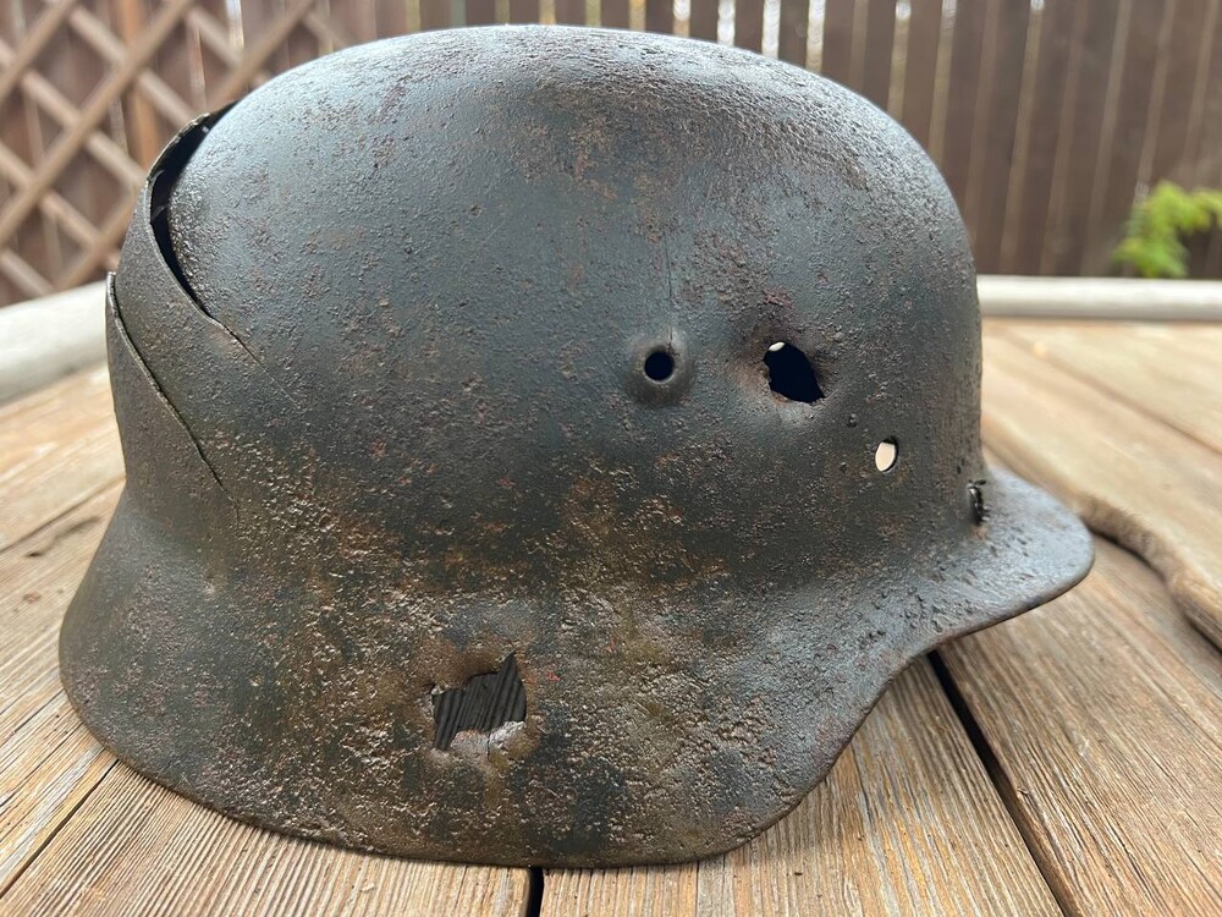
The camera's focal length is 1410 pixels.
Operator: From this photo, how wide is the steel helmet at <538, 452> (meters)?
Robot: 0.233
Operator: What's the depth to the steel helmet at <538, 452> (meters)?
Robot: 0.379
